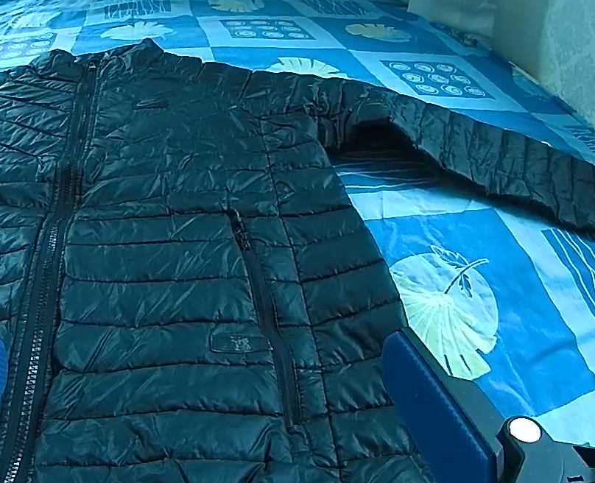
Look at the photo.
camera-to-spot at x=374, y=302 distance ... 31.7 centimetres
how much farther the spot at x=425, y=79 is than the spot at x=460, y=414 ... 60.8 centimetres
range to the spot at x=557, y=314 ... 35.7 centimetres
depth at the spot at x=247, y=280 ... 32.6 centimetres
